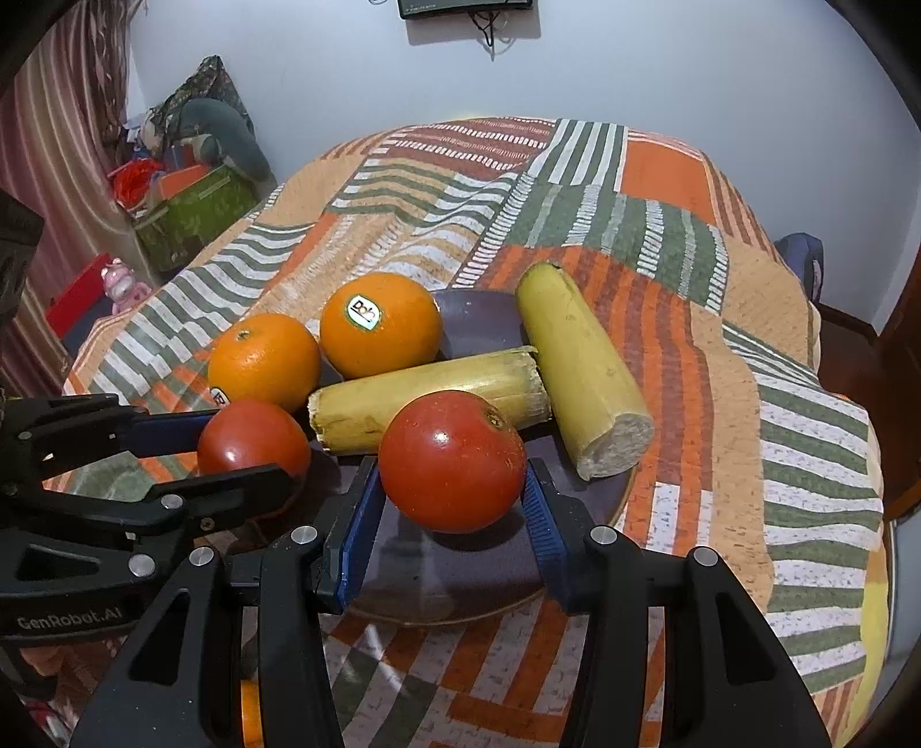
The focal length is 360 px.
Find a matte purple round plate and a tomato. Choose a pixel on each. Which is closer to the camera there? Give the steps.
Matte purple round plate: at (423, 577), depth ~ 12.2 cm
Tomato: at (452, 461), depth ~ 9.7 cm
Depths: 9.7 < 12.2
Answer: tomato
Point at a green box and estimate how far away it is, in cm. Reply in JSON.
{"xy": [187, 221], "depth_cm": 98.2}
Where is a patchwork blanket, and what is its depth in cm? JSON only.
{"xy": [724, 367], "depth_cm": 16.9}
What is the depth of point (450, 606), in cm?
10.7
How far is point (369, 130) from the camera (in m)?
1.032
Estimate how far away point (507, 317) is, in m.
0.206
